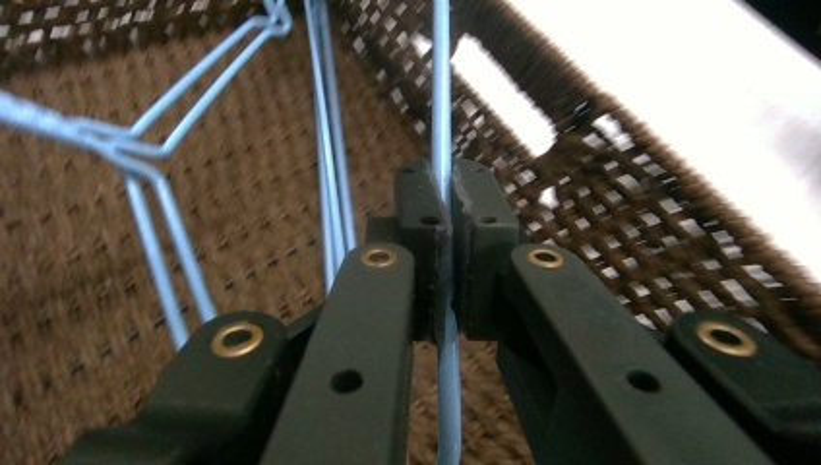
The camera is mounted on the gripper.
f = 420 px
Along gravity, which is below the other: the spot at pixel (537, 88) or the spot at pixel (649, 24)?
the spot at pixel (649, 24)
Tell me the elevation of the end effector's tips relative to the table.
13.0 cm
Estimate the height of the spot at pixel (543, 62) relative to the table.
10.7 cm
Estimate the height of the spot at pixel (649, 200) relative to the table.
9.7 cm
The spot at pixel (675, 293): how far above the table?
7.8 cm
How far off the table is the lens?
21.9 cm
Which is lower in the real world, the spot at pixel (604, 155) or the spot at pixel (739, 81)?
the spot at pixel (739, 81)
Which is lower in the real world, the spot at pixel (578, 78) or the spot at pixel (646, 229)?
the spot at pixel (646, 229)
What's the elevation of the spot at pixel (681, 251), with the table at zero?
9.3 cm
